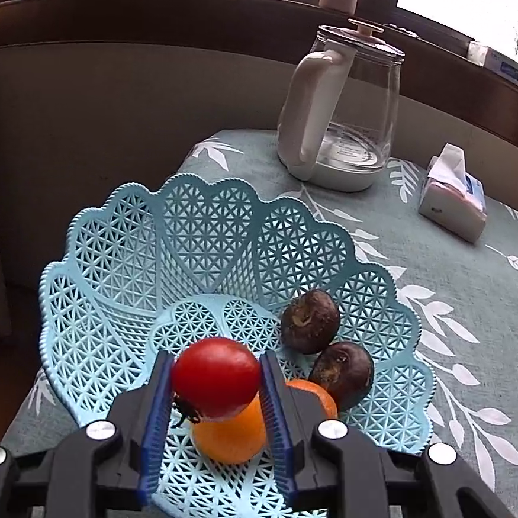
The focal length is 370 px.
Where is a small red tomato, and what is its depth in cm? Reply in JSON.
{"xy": [215, 379], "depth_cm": 10.6}
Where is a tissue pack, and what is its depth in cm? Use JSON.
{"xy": [452, 194], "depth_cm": 37.4}
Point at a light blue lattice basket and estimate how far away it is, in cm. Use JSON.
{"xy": [189, 261], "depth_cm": 24.5}
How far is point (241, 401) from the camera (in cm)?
10.8
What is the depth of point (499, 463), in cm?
17.2
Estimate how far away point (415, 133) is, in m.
0.558
